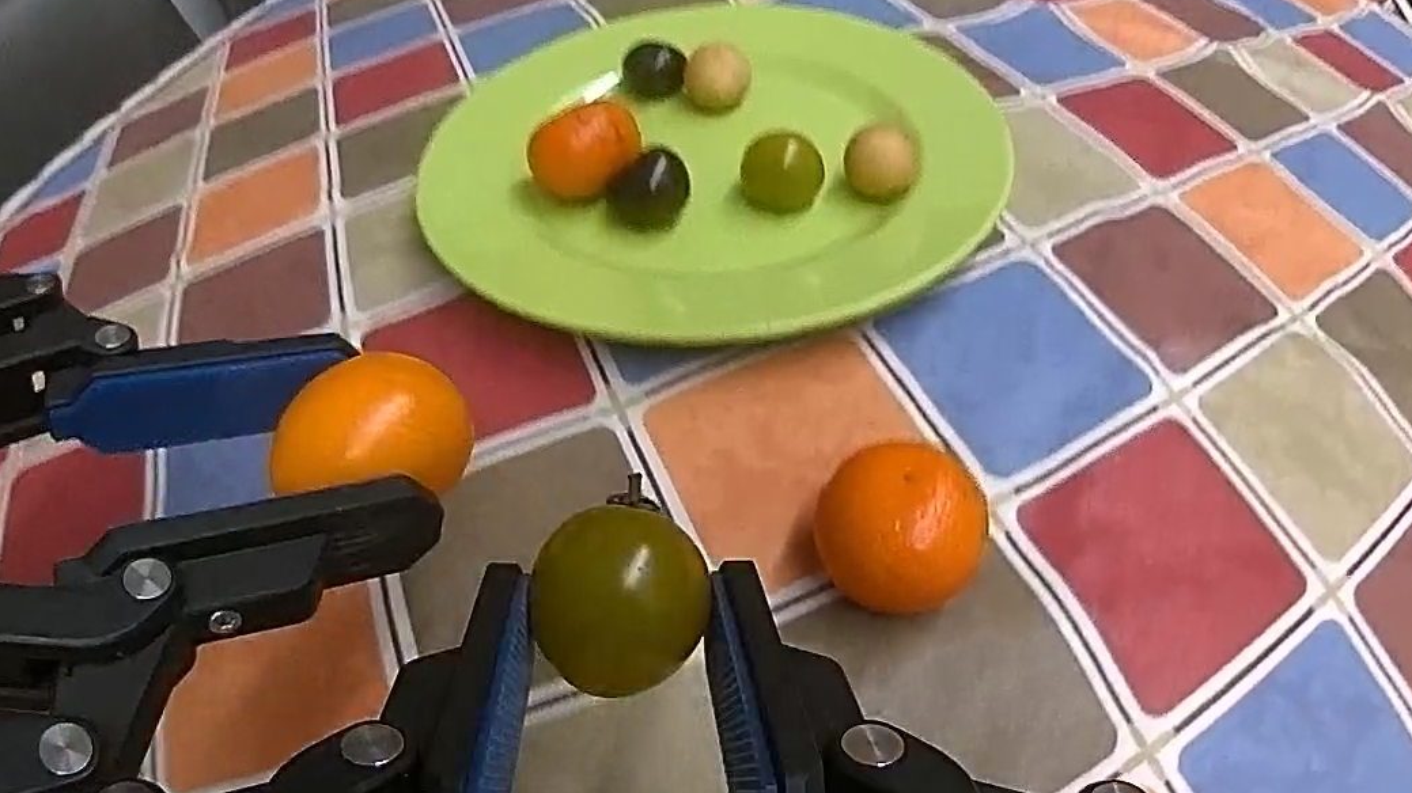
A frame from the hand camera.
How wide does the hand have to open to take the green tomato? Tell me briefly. Looks like 27 mm.
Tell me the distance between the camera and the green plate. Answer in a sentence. That's 248 mm.
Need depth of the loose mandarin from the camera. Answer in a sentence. I'd say 166 mm.
